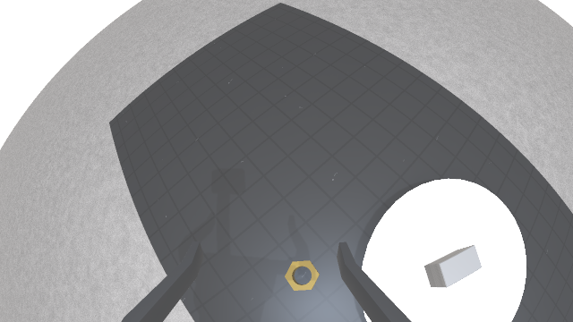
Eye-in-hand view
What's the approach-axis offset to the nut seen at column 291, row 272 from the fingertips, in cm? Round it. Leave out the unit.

6

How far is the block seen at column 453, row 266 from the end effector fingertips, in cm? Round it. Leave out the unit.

19

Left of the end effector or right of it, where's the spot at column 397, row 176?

right

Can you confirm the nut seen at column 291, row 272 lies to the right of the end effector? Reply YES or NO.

YES

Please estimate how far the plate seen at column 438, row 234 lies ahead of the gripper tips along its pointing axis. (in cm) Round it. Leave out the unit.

7

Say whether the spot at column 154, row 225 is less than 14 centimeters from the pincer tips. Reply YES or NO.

NO

